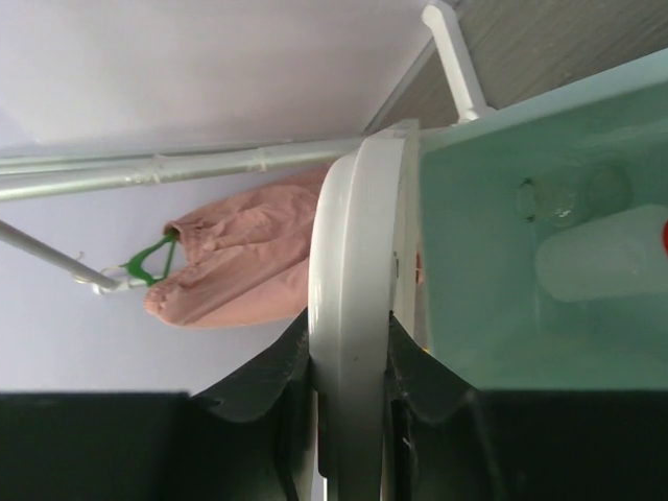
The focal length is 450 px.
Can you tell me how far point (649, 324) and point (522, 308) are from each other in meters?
0.10

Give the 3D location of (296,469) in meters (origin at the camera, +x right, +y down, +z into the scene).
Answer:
(-0.007, 0.042, 0.085)

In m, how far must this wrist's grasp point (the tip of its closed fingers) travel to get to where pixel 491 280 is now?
0.27

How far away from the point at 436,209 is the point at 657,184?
0.16m

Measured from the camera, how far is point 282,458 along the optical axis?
0.07 metres

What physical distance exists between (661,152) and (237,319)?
0.46 m

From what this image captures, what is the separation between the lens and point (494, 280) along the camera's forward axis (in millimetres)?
382

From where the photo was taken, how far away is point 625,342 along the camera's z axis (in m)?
0.35

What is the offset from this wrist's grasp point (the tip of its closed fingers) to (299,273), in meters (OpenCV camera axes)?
(-0.046, 0.009, 0.402)

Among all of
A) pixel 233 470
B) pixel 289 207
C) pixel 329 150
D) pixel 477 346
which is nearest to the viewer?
pixel 233 470

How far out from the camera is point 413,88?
2.214 feet

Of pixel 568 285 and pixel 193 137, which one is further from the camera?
pixel 193 137

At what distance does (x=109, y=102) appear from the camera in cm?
68.7

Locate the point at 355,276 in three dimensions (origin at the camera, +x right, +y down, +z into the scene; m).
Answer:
(0.005, 0.006, 0.104)

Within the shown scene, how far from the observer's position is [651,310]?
0.32 metres

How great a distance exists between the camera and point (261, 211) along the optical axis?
75.1 cm

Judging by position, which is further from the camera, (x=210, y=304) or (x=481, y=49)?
(x=210, y=304)

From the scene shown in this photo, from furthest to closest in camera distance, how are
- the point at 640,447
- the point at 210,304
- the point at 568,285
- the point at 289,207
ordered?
the point at 289,207
the point at 210,304
the point at 568,285
the point at 640,447

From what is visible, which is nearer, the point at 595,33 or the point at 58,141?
the point at 595,33

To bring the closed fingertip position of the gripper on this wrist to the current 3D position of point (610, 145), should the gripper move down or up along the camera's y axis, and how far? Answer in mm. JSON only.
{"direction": "up", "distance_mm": 100}

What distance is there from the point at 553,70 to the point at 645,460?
442 mm

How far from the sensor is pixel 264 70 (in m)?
0.65

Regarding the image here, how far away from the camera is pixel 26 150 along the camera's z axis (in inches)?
31.66

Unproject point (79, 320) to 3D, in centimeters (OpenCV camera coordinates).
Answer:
(-46.7, 13.0, 84.6)

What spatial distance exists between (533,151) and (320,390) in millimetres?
315

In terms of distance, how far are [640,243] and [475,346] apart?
153 mm

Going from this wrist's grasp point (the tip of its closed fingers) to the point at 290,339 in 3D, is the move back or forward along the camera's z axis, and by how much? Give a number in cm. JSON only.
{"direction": "back", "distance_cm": 4.2}
